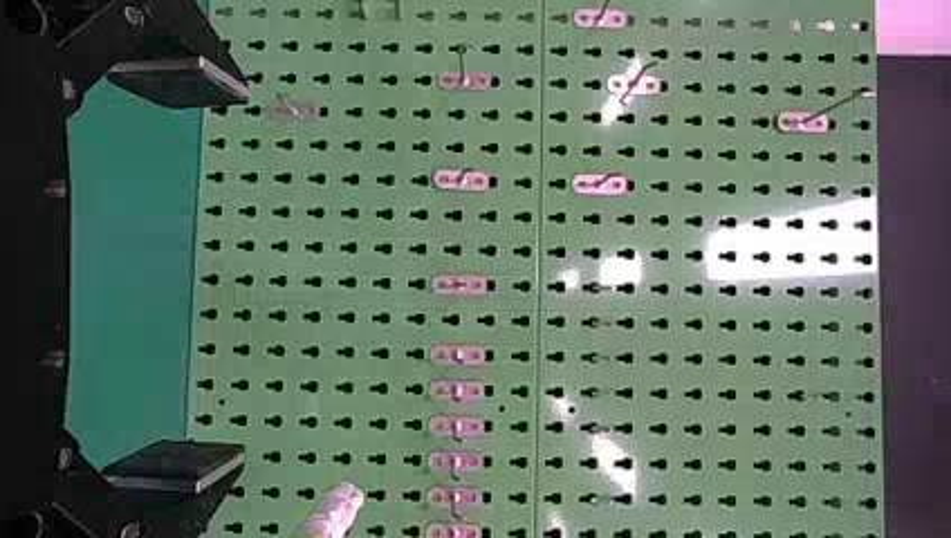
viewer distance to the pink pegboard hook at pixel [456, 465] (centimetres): 68.3
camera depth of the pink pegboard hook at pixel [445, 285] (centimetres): 69.7
